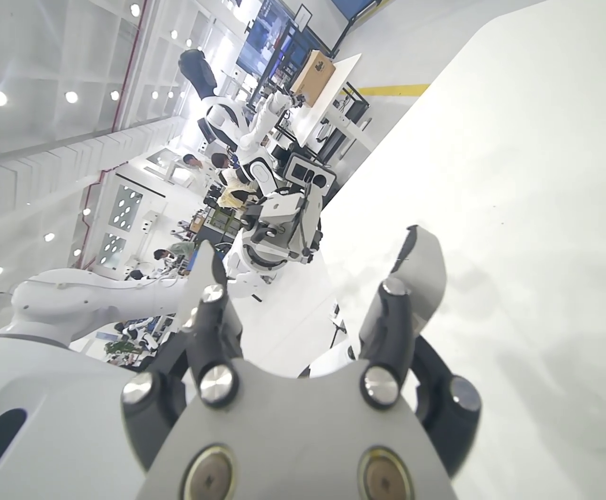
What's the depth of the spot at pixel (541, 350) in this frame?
Roughly 0.19 m.

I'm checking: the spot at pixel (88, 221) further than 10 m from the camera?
No.

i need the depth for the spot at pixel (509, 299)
Roughly 0.22 m.

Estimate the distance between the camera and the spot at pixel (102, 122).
Roughly 4.22 m.

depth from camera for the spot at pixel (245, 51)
Roughly 4.21 m.

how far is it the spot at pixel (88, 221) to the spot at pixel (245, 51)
Roughly 5.09 m.

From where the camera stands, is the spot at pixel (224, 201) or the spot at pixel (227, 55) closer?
The spot at pixel (224, 201).

